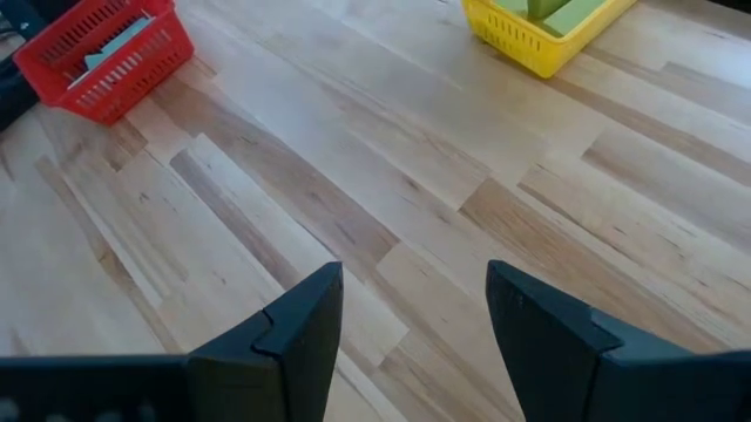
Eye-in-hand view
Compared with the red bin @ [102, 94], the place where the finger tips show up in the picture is lower.
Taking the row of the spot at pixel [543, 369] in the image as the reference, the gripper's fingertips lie above it.
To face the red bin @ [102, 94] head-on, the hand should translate 0.294 m to the left and 0.034 m up.
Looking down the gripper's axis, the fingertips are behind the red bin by 0.300 m.
